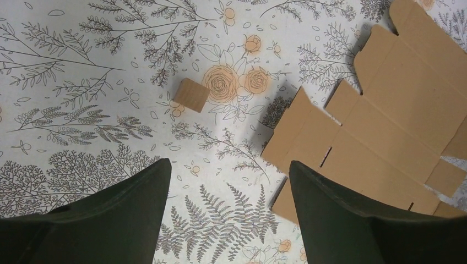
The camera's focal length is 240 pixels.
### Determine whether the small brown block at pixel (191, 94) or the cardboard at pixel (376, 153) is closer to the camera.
the small brown block

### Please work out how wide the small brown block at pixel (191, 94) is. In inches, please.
approx. 1 inch

